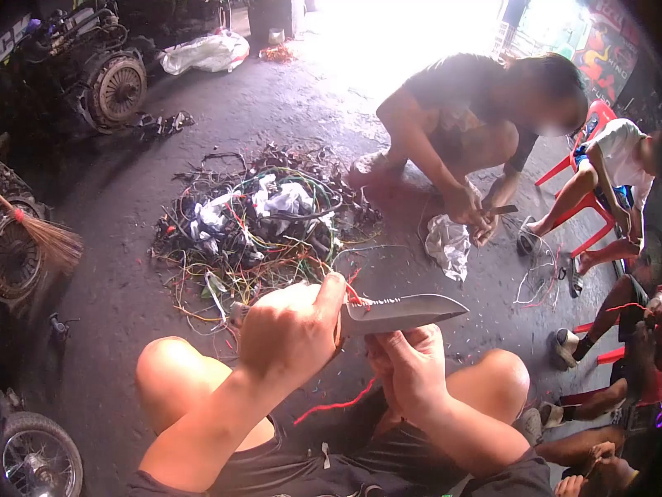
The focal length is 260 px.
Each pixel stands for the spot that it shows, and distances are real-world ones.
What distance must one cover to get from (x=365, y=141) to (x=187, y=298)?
101.4 centimetres

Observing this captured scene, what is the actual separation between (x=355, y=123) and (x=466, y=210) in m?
0.856

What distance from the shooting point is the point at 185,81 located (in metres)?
1.410

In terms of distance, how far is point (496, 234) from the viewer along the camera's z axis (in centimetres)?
97.2

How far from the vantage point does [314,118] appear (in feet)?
3.806

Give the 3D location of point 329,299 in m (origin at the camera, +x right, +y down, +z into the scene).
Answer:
(-0.001, 0.044, 0.218)

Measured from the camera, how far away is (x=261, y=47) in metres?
1.516

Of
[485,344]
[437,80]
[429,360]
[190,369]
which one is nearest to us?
[429,360]

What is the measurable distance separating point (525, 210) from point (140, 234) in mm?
1840

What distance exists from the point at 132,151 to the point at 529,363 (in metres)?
2.194

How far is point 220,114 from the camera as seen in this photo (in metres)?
1.155

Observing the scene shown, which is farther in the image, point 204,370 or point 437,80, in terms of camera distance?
point 437,80

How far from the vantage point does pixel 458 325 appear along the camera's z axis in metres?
0.796

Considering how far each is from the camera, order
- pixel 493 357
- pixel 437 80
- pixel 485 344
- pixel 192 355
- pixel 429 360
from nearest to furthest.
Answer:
pixel 429 360
pixel 192 355
pixel 493 357
pixel 437 80
pixel 485 344

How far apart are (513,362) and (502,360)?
2.0cm

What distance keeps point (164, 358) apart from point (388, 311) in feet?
0.907

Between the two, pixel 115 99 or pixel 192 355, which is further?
pixel 115 99

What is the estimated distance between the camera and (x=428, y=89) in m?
0.554

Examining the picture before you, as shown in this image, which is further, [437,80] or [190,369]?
[437,80]

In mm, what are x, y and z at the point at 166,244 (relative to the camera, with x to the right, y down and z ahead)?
(-619, -20, 816)

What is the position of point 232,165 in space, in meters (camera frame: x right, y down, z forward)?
(-0.419, -0.361, 0.994)

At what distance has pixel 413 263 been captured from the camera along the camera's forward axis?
87.9cm

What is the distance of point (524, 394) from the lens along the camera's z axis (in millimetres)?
263
